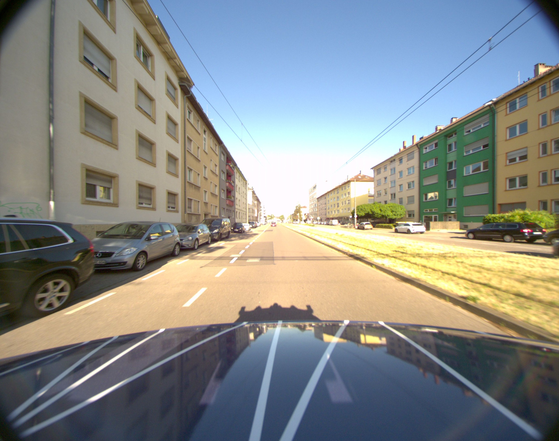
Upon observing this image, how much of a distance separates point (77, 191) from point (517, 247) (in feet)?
77.7

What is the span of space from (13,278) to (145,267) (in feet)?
13.1

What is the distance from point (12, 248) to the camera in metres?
3.11

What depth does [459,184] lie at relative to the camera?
28.0 metres

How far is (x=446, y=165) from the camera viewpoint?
3034cm

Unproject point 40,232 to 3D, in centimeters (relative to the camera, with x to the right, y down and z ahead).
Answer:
(-436, 19, 356)

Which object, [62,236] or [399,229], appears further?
[399,229]

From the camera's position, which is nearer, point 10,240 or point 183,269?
point 10,240

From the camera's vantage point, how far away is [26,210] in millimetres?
6779

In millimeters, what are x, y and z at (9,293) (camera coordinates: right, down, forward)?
(-4034, 1056, 2921)

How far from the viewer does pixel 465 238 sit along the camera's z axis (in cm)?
1779

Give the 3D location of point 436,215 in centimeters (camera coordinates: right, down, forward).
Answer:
(2545, -123, 3200)

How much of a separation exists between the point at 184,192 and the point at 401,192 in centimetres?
4074

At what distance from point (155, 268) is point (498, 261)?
39.1 feet

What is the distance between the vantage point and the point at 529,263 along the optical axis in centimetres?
621

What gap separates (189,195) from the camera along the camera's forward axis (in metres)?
19.8

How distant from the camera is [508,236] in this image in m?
14.3

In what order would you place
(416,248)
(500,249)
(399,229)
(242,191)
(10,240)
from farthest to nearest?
(242,191)
(399,229)
(500,249)
(416,248)
(10,240)

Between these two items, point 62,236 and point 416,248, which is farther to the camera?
point 416,248

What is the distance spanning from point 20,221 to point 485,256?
1654cm

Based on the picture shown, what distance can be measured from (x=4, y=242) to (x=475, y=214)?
3779 cm

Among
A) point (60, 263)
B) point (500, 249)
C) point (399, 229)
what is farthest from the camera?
point (399, 229)

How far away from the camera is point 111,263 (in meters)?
5.77
